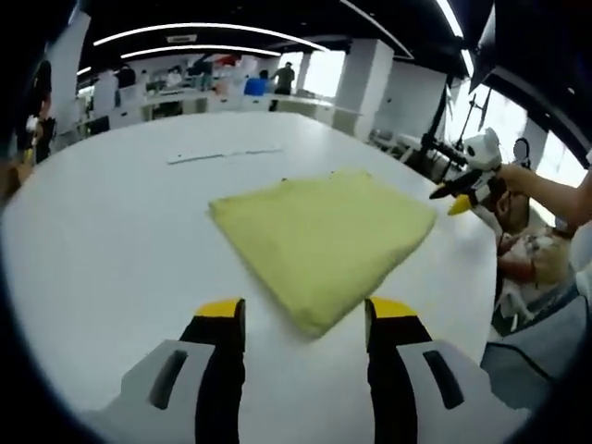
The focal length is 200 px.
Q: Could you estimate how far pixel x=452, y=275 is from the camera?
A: 22 centimetres
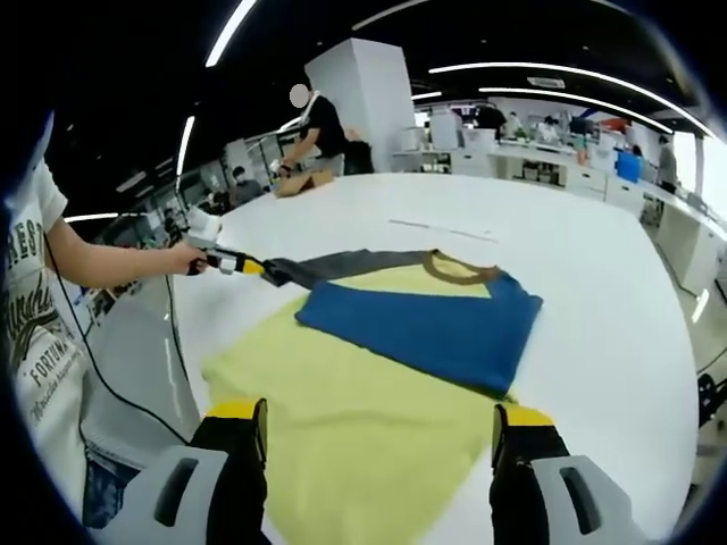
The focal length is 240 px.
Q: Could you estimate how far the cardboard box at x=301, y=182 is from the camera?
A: 124 centimetres
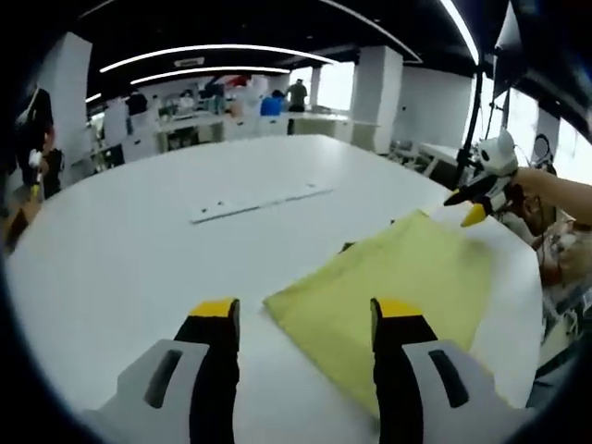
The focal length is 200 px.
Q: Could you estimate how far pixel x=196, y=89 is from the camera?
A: 431 centimetres
